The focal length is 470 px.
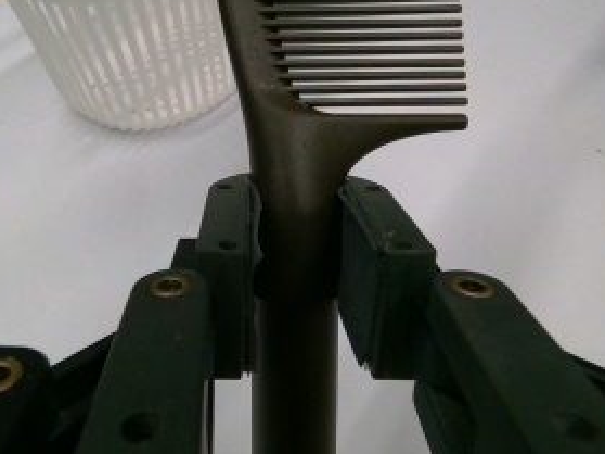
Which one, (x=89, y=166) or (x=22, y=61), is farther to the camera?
(x=22, y=61)

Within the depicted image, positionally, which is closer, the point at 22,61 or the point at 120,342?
the point at 120,342

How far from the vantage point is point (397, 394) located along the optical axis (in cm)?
17.9

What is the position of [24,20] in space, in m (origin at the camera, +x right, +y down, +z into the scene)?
(-0.122, -0.091, 0.195)

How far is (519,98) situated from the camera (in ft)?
0.885

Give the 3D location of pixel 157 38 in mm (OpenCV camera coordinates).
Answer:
(-63, -82, 197)

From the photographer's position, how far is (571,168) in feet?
0.798

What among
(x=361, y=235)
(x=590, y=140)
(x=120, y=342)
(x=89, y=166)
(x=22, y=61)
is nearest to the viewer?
(x=120, y=342)

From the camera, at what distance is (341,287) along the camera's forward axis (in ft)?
0.323

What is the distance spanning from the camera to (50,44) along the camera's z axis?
19.9 cm

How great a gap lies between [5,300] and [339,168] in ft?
0.551

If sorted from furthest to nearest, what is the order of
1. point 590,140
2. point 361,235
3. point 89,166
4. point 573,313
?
point 590,140
point 89,166
point 573,313
point 361,235

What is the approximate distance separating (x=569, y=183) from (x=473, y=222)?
5.6 centimetres

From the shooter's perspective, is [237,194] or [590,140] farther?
[590,140]

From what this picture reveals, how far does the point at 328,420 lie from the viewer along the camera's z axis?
0.101 m

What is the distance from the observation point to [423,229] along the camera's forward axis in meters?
0.220

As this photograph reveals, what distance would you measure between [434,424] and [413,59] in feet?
0.228

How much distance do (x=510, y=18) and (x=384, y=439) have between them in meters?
0.275

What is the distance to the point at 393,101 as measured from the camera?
0.099 metres

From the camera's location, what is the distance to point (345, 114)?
98mm

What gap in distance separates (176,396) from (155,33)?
18.1cm

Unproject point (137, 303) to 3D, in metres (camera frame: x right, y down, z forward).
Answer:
(-0.024, 0.011, 0.067)

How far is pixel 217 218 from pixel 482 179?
0.184 m
